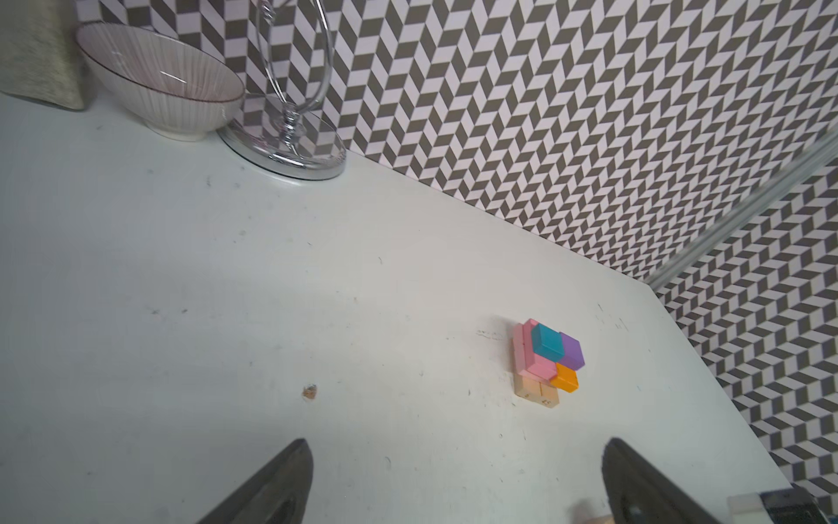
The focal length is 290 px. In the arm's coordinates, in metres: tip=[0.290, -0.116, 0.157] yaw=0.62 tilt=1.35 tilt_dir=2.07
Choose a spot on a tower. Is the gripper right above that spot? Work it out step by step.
Tower: at (546, 363)
Going straight down, the gripper lands: below the image
Error right in the image ≈ 0.168 m
Error up in the image ≈ 0.144 m
Image right, in the arm's axes = (cos(yaw), sin(yaw)) = (cos(0.62), sin(0.62)) = (0.814, 0.581)
Image up, in the arm's axes = (-sin(yaw), cos(yaw)) = (-0.581, 0.814)
Move = error right × image right + error up × image up = 0.168 × (0.814, 0.581) + 0.144 × (-0.581, 0.814) = (0.053, 0.215) m
Target = tip + move = (0.290, -0.116) + (0.053, 0.215) = (0.343, 0.099) m
Distance to move = √(0.053² + 0.215²) = 0.221 m
Lined up (within 0.02 m)? 0.221 ≥ 0.02, so no
